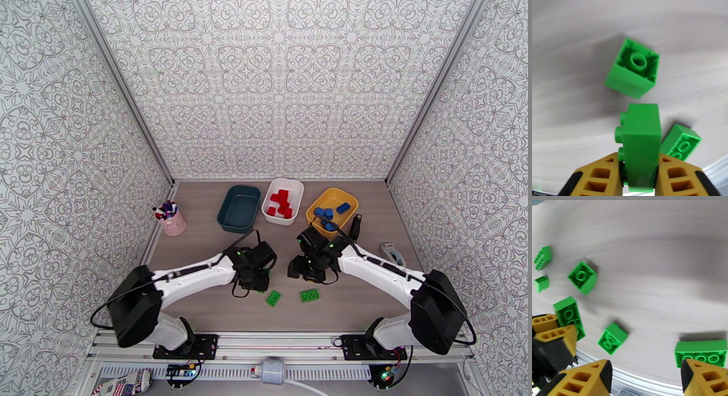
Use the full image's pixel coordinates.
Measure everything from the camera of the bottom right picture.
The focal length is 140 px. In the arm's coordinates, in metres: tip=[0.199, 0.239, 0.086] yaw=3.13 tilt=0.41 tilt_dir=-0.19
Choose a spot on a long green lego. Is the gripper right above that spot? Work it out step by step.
Long green lego: at (701, 353)
Where the gripper would land: (677, 317)
Gap right in the picture ≈ 0.037 m
Gap up in the picture ≈ -0.032 m
Picture right, in the arm's axes = (cos(yaw), sin(yaw)) = (cos(3.13), sin(3.13)) = (-1.000, 0.012)
Picture up, in the arm's axes = (-sin(yaw), cos(yaw)) = (-0.012, -1.000)
Move = gap right × picture right + gap up × picture up = 0.037 × (-1.000, 0.012) + (-0.032) × (-0.012, -1.000) = (-0.037, 0.032) m
Goal = tip + move = (0.199, 0.239) + (-0.037, 0.032) = (0.162, 0.271) m
Length of the move = √((-0.037)² + 0.032²) = 0.049 m
Lined up (within 0.02 m)? 0.049 ≥ 0.02, so no
